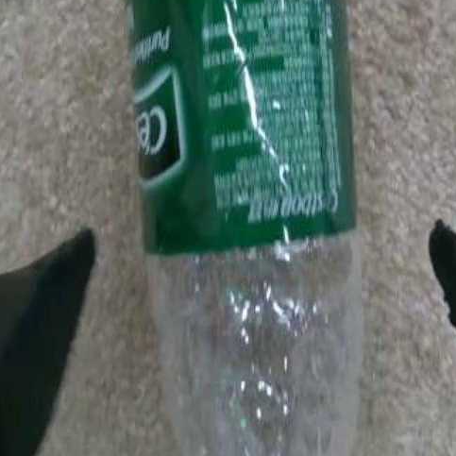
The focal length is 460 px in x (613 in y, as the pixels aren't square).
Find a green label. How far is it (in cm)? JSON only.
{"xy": [236, 8], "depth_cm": 10.2}
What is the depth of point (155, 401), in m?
0.16
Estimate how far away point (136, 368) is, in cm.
15.8
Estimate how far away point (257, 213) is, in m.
0.10
